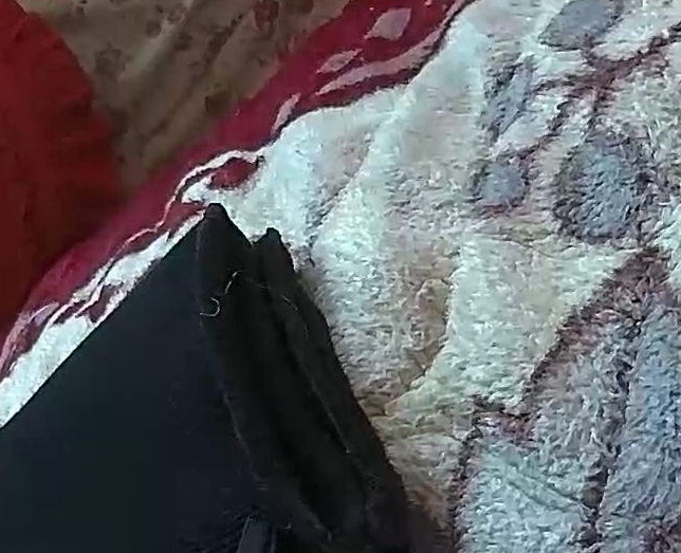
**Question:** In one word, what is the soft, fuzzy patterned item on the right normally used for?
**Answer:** Warmth

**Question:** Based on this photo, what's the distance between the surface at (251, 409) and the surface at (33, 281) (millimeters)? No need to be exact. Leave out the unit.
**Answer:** 398

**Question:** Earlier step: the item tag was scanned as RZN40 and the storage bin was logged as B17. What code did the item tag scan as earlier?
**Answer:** The item tag scanned as RZN40.

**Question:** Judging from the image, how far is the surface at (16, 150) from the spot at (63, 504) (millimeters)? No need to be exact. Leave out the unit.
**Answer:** 351

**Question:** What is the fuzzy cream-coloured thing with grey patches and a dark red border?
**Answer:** A plush blanket

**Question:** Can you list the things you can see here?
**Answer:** There is a black item with folded-looking edges, a fuzzy patterned blanket, a bright red item on the left and a brownish patterned fabric at the top.

